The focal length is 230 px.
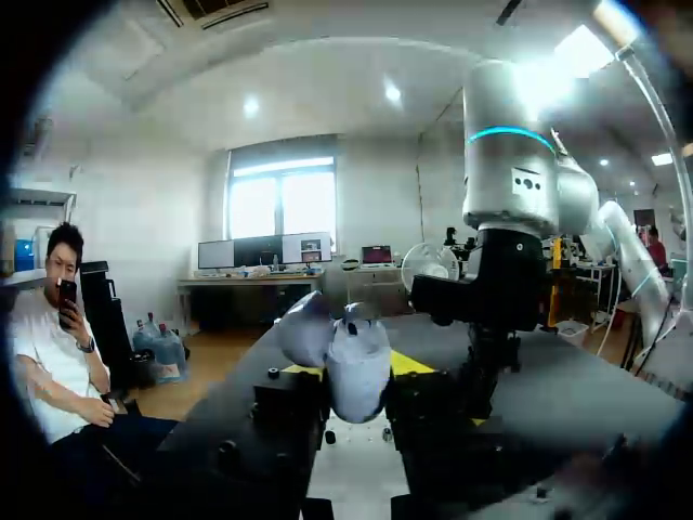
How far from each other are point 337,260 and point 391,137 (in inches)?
72.62

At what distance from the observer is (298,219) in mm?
2883

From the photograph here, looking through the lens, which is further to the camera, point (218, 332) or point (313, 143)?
point (313, 143)

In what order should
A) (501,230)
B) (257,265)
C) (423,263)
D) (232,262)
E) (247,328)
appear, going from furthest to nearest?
(247,328) → (232,262) → (257,265) → (423,263) → (501,230)

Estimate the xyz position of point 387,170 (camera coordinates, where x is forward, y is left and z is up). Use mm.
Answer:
(2794, -396, 1235)

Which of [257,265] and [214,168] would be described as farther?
[214,168]

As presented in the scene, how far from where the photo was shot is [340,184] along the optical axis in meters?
2.81

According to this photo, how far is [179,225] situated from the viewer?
2.11 metres

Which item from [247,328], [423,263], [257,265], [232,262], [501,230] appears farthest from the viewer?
[247,328]

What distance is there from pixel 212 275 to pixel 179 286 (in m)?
0.47

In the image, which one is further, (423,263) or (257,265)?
(257,265)

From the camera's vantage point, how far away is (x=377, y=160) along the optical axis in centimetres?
278.3

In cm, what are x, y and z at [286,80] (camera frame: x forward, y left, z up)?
(156.9, 67.2, 175.8)

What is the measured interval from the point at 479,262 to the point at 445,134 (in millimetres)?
3374

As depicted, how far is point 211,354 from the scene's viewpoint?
1804mm

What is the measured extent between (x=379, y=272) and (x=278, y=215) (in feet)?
5.09

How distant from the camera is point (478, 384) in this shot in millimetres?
156

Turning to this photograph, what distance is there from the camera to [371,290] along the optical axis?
2430 millimetres

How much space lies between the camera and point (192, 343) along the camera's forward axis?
1.99m

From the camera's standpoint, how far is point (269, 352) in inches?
16.96

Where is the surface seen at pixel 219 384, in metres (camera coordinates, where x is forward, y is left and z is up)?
(0.288, 0.227, -0.196)

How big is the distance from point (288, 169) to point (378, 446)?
10.461 ft

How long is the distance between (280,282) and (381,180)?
1.79 meters
